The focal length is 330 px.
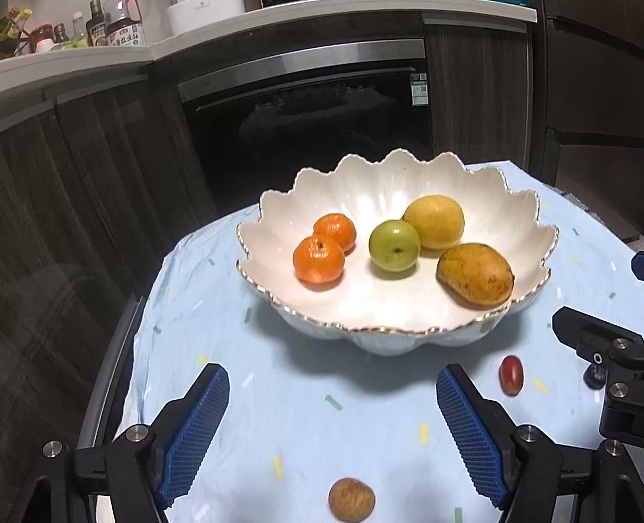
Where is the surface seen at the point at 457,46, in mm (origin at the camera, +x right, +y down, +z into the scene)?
(327, -539, 631)

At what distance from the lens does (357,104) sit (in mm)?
715

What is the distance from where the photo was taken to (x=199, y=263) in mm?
377

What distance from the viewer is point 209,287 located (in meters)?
0.338

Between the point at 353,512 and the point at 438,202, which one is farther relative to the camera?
the point at 438,202

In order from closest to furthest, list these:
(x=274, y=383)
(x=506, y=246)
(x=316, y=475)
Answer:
(x=316, y=475)
(x=274, y=383)
(x=506, y=246)

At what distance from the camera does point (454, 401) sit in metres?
0.095

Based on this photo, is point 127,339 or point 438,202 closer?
point 438,202

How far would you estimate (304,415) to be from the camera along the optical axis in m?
0.209

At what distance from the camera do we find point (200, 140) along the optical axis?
0.718 metres

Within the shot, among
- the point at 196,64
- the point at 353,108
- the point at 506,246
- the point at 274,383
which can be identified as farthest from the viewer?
the point at 353,108

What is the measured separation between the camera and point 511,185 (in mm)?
410

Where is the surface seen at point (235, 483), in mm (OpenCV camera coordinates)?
(-57, 141, 170)

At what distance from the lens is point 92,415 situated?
0.280 m

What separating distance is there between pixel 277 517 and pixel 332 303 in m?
0.179

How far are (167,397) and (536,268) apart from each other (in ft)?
1.023

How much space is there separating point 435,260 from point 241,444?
0.238m

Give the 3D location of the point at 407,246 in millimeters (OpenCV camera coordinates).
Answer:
(75, -13, 281)

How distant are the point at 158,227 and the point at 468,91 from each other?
2.616 feet

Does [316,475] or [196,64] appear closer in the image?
[316,475]

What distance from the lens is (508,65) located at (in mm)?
655

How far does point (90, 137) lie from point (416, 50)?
696mm

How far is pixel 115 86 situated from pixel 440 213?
0.569m
